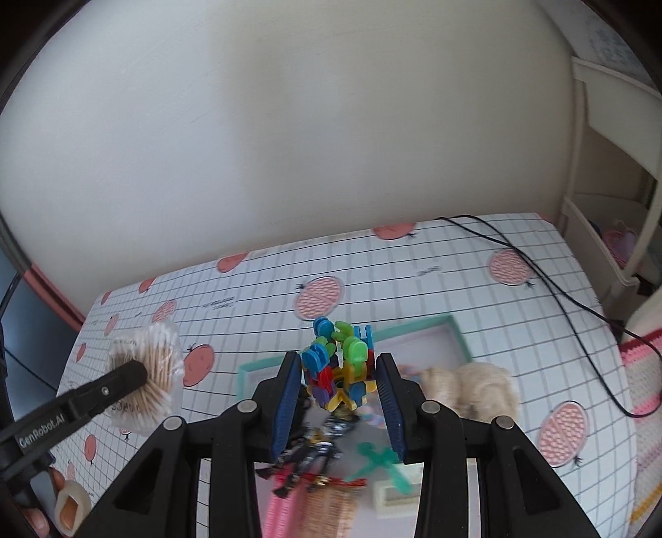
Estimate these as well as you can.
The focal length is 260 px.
the point at (x=301, y=139) distance from lens - 33.5 centimetres
which nearer the point at (x=327, y=75) or the point at (x=226, y=318) - the point at (x=327, y=75)
the point at (x=408, y=90) → the point at (x=246, y=258) length - 38.2 centimetres
the point at (x=382, y=230) distance to camera - 37.8 centimetres
